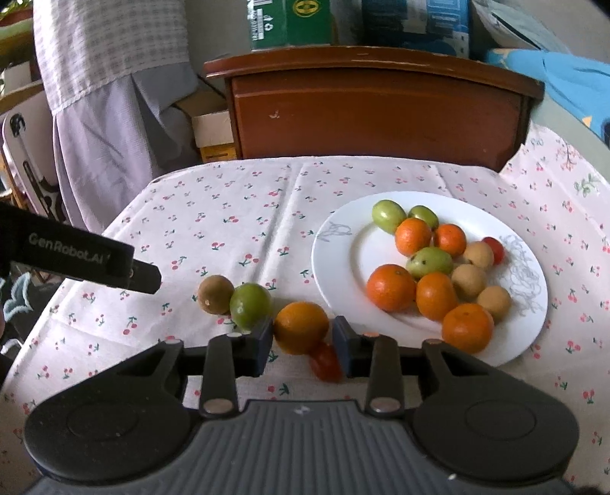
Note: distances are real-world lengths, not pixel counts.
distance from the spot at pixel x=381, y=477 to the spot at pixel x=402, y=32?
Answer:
65.2 cm
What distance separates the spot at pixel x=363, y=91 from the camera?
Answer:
32.4 cm
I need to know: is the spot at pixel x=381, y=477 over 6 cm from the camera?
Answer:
no
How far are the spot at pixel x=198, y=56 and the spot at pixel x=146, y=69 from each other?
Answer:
30.2 cm
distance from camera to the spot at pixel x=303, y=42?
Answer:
28.6 cm
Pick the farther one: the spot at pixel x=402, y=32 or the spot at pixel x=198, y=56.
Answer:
the spot at pixel x=198, y=56
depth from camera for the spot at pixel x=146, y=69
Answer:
41.9 cm
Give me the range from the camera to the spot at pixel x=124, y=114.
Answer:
42.9 cm
